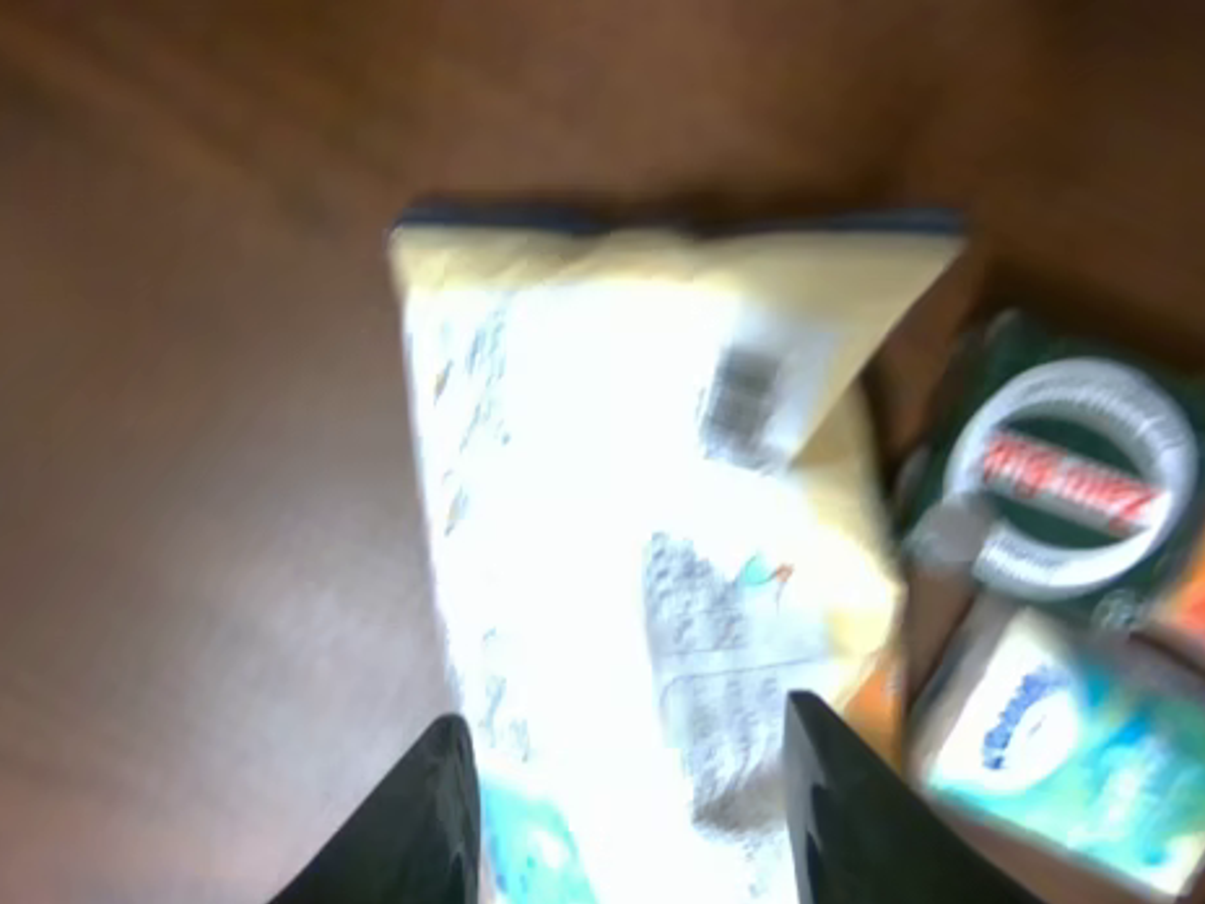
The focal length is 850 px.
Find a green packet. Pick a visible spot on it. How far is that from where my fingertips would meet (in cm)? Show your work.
Where the fingertips would meet: pixel (601, 773), depth ≈ 9.5 cm
Green packet: pixel (1073, 440), depth ≈ 20.2 cm
Ahead = object depth - fingertip depth = 20.2 - 9.5 = 10.7 cm
Right of the fingertips ≈ 11.4 cm
Down from the fingertips ≈ -4.1 cm
Straight-line distance = √(ahead² + right² + down²) = √(10.7² + 11.4² + (-4.1)²) = 16.2 cm
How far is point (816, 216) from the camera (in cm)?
22.1
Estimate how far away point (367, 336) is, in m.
0.232
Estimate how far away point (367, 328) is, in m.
0.231
